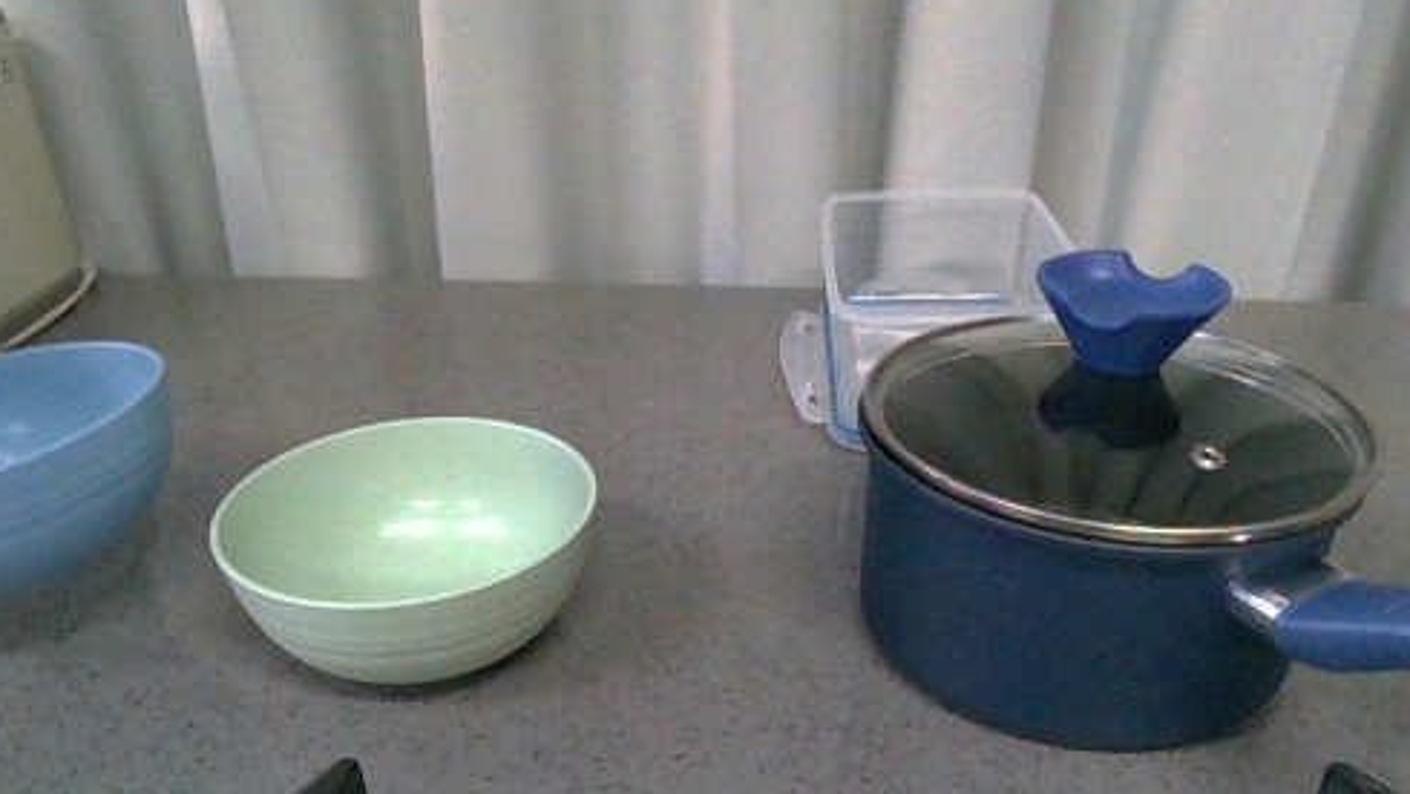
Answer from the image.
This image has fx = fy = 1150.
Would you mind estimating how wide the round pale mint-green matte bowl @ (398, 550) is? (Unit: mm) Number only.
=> 124
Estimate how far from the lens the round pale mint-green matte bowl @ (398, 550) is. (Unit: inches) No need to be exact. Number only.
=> 18
